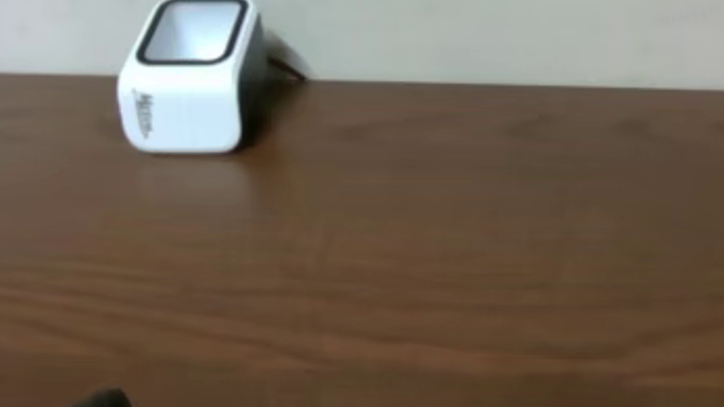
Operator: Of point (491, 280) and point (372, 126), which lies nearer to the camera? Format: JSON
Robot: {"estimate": "point (491, 280)"}
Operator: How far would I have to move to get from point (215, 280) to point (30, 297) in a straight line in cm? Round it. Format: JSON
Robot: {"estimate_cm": 10}
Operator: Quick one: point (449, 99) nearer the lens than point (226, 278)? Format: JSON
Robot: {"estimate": false}
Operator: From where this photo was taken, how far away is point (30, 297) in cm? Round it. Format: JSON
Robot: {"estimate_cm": 40}
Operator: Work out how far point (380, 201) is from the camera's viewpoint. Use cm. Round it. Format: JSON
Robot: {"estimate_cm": 46}
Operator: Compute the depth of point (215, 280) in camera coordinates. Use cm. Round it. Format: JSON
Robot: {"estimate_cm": 40}
